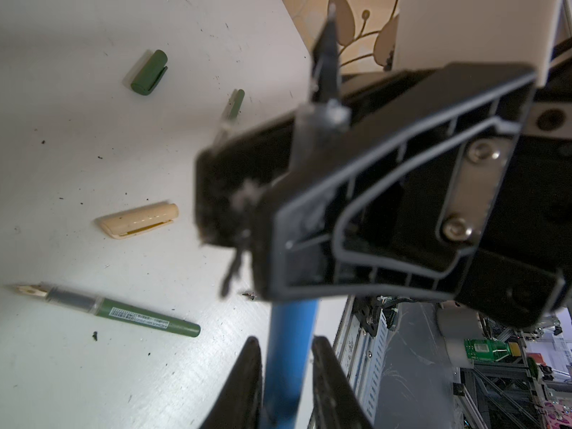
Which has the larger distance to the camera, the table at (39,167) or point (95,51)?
point (95,51)

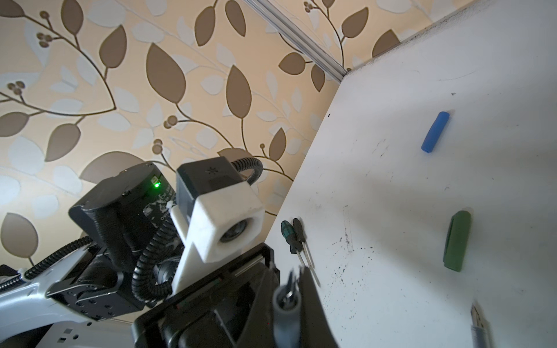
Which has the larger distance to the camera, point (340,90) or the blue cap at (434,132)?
point (340,90)

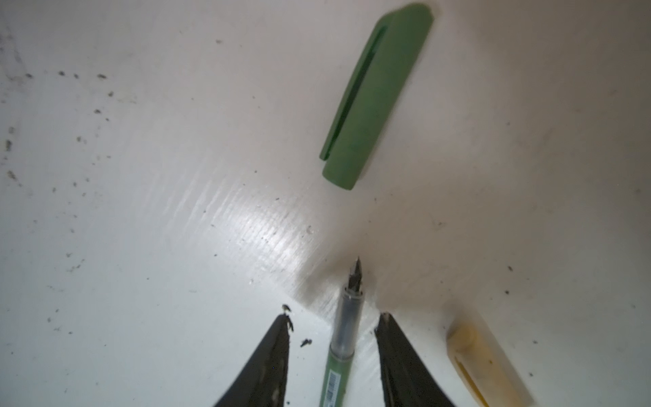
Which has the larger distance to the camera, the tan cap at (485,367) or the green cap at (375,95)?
tan cap

